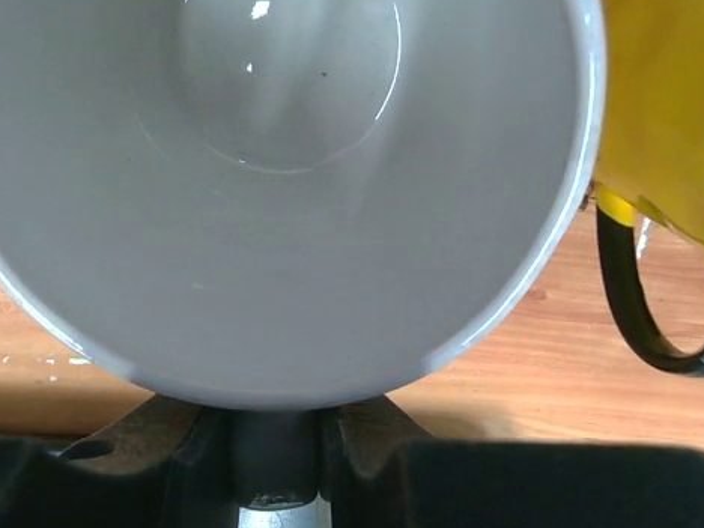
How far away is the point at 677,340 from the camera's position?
0.855 feet

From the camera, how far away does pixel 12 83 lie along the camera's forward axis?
89mm

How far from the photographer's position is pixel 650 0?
136 mm

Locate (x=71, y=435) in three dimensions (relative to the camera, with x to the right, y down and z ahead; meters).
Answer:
(-0.111, 0.068, 0.224)

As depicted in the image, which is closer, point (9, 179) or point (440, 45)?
point (9, 179)

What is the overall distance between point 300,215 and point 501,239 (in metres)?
0.051

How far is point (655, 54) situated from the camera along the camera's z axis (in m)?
0.131

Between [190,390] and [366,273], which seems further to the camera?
[366,273]

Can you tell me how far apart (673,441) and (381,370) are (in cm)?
25.9

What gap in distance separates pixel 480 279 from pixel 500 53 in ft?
0.130

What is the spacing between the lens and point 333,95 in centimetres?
14.2

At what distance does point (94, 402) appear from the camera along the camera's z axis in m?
0.219

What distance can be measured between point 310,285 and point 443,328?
30 millimetres

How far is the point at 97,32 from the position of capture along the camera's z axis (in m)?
0.108

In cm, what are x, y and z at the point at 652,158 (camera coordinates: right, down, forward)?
(6.7, -2.4, 13.6)

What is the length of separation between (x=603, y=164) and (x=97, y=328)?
0.446 ft

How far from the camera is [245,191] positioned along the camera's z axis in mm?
134

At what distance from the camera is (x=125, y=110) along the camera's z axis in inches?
4.67

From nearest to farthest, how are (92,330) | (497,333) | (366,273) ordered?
(92,330)
(366,273)
(497,333)

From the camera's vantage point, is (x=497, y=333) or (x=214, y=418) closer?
(x=214, y=418)

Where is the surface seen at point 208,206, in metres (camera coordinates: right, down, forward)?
(-0.031, -0.012, 0.125)

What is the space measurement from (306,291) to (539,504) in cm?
7.8

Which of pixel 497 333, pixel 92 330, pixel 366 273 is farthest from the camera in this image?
pixel 497 333
